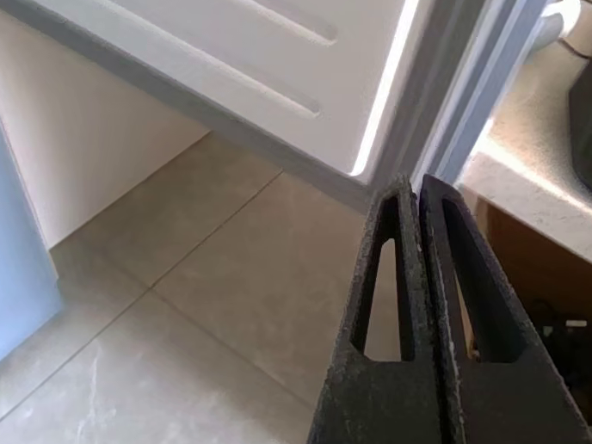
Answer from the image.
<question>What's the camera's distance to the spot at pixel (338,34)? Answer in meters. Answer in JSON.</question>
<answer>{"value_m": 0.287}</answer>
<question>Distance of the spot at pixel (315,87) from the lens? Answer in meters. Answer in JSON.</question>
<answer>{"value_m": 0.320}</answer>
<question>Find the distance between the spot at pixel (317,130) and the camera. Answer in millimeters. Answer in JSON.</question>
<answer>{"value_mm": 342}</answer>
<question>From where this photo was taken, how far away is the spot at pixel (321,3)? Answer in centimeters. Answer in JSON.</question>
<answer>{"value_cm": 28.1}</answer>
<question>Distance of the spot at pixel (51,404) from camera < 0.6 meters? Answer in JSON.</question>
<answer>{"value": false}</answer>
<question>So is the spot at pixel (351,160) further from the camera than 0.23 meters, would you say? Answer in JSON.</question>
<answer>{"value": true}</answer>
